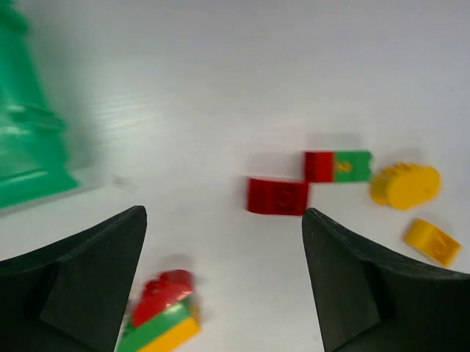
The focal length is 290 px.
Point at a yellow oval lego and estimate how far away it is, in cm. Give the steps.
Pixel: (415, 185)
Endpoints: (412, 165), (412, 206)
Apparent size = 206 - 165 = 41 px
Real size: about 4.2 cm
Depth = focal length * real size / apparent size = 290 * 4.2 / 41 = 29.7 cm
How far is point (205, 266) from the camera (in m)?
0.298
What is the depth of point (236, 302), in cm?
30.7
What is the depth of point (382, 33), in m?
0.301
